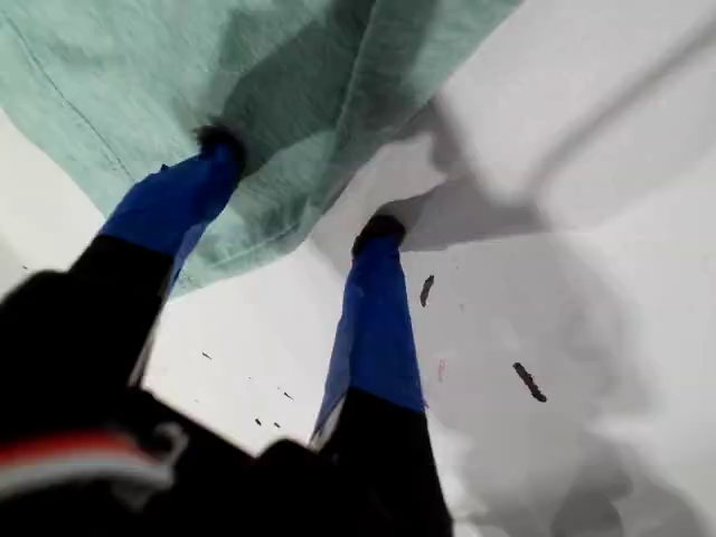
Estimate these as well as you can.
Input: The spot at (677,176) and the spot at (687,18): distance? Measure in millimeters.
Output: 28 mm
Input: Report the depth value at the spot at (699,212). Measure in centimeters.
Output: 10.5 cm
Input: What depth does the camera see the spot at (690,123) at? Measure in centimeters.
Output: 9.6 cm
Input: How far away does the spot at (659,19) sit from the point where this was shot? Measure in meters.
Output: 0.088 m
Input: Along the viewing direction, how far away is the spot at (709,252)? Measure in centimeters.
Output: 10.9 cm
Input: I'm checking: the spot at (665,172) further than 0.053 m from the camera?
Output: Yes
